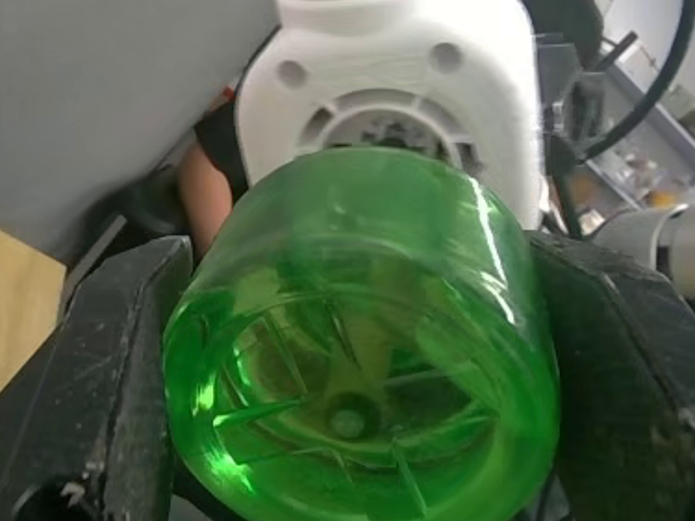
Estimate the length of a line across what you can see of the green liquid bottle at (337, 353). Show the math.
Actual size ~ 4.1 cm
Edges: (165, 353), (551, 353)
Size in pixels = 551 - 165 = 386 px
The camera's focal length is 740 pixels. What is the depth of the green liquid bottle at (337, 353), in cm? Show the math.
Depth = focal length * actual size / size in pixels = 740 * 4.1 / 386 = 7.9 cm
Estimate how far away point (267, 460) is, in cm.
8.6
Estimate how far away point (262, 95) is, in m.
0.130
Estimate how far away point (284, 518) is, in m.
0.086
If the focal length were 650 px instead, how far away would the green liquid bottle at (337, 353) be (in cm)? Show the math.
Depth = focal length * actual size / size in pixels = 650 * 4.1 / 386 = 6.9 cm
